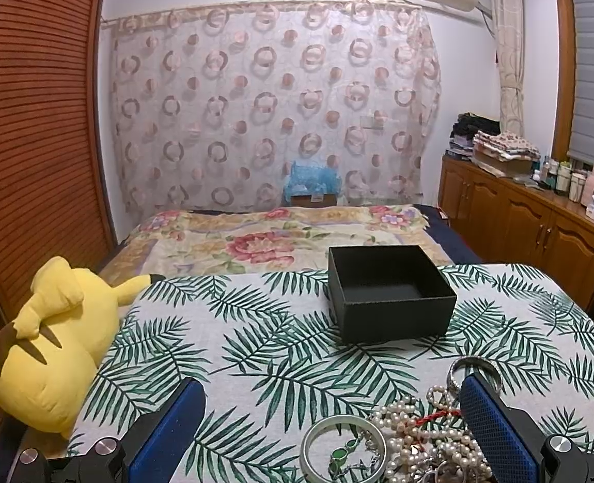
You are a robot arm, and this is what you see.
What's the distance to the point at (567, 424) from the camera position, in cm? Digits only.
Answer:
19.0
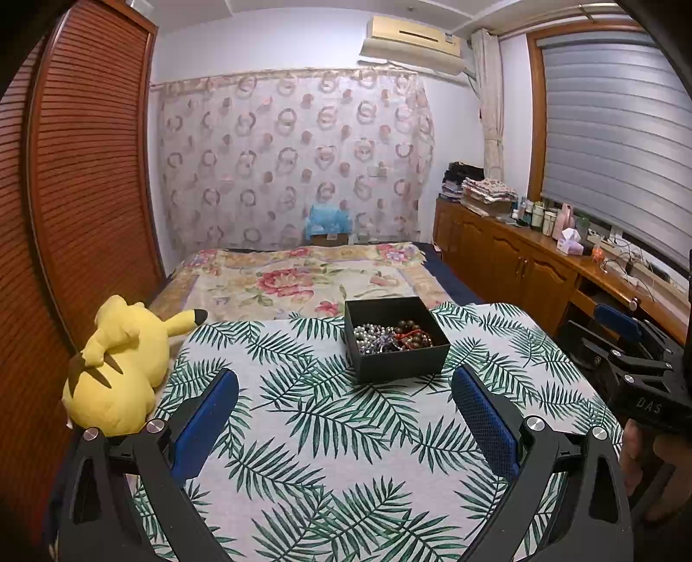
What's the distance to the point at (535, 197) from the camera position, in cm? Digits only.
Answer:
153.9
